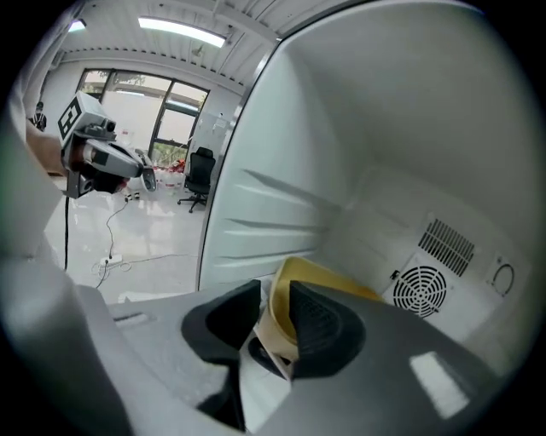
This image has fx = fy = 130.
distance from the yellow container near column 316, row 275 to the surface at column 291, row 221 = 7 cm
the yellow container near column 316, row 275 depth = 15 cm
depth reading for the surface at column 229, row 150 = 8 cm
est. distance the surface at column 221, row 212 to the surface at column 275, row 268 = 12 cm
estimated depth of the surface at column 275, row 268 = 17 cm
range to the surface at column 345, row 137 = 12 cm
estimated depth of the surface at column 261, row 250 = 14 cm
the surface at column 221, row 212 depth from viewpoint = 9 cm
